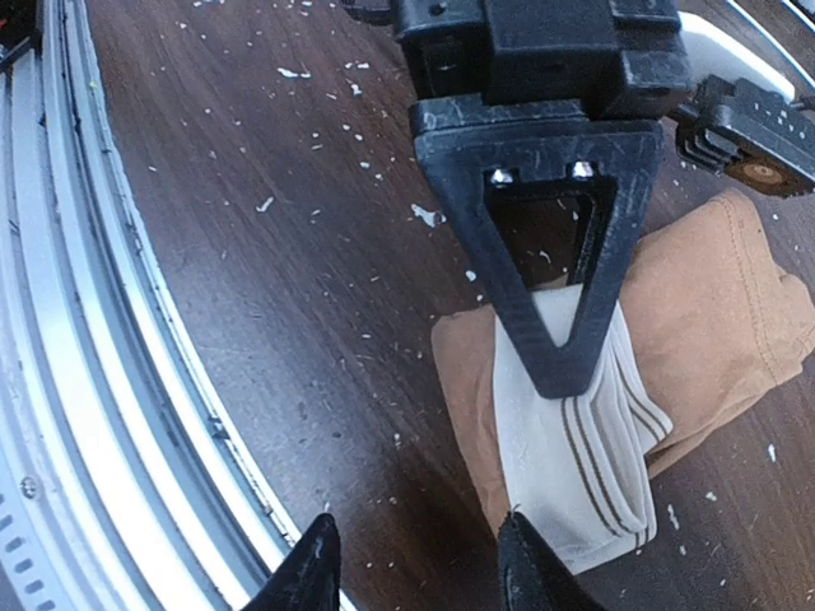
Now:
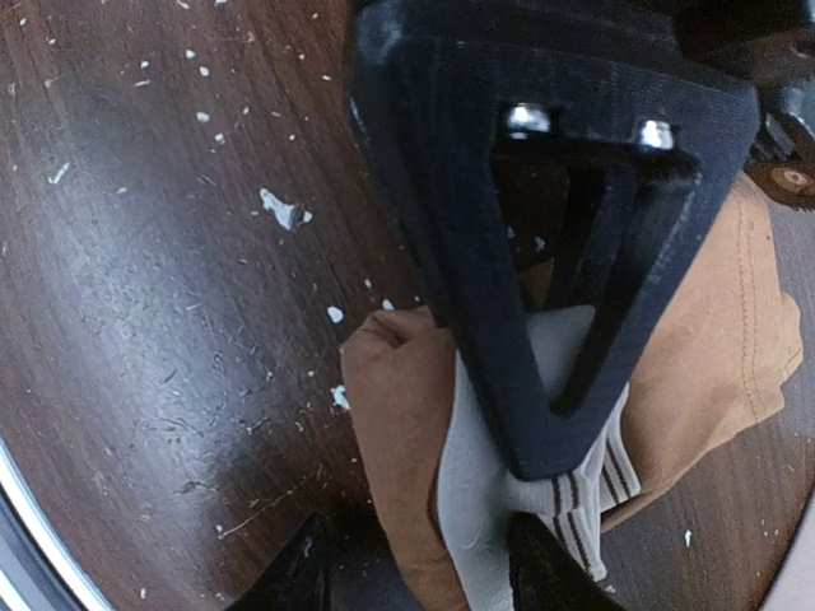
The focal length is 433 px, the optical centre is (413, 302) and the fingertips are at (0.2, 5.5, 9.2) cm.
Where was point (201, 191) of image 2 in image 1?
[372, 208]
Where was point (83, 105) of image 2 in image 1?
[275, 161]
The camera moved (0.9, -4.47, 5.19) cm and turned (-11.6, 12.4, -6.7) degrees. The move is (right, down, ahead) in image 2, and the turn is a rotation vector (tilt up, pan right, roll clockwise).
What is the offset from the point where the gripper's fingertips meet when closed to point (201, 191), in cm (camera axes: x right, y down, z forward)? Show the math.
Same point in image 1: (372, 208)
Lens distortion: too large to triangulate
Depth ~ 9.7 cm
Right of the camera ~ -5.3 cm
Down from the camera ~ -2.8 cm
From the fingertips = (right, down, depth) - fingertips = (-5.3, -2.8, 9.7) - (0.2, 5.5, 9.2) = (-5.5, -8.3, 0.5) cm
Between the fingers? no
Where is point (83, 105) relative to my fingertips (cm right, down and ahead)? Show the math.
Same point in image 1: (275, 161)
Lens distortion: too large to triangulate
Depth ~ 8.7 cm
Right of the camera ~ -9.2 cm
Down from the camera ~ -5.5 cm
From the fingertips = (right, down, depth) - fingertips = (-9.2, -5.5, 8.7) - (0.2, 5.5, 9.2) = (-9.4, -11.0, -0.5) cm
Between the fingers? no
